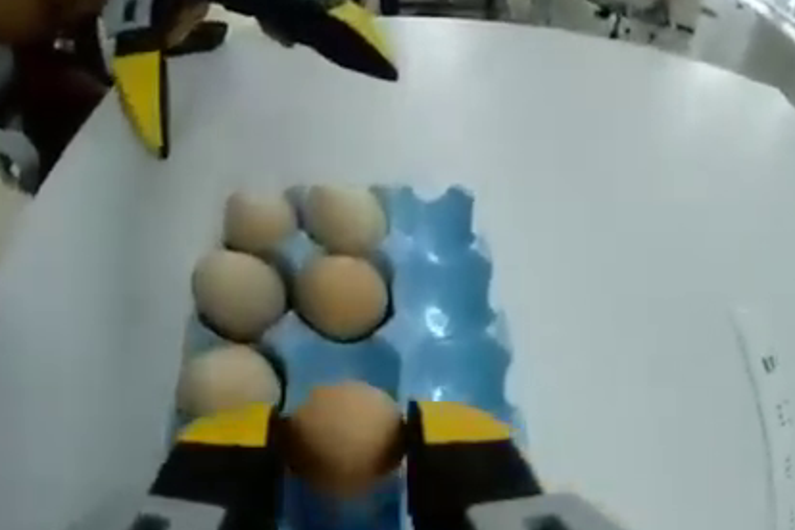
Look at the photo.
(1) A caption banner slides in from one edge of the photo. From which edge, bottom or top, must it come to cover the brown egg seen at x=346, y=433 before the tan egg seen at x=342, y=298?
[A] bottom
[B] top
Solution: A
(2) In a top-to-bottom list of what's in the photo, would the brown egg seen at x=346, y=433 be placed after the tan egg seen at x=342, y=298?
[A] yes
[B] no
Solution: A
